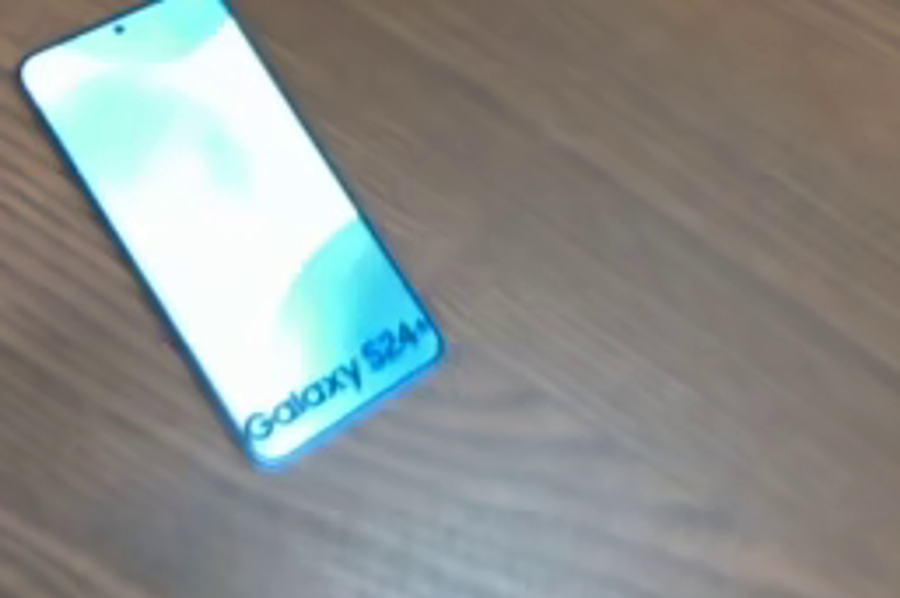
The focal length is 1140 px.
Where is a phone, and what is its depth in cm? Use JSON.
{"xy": [295, 312], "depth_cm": 37.8}
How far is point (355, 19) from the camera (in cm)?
42.8
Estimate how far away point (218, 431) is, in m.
0.37
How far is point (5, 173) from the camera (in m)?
0.37
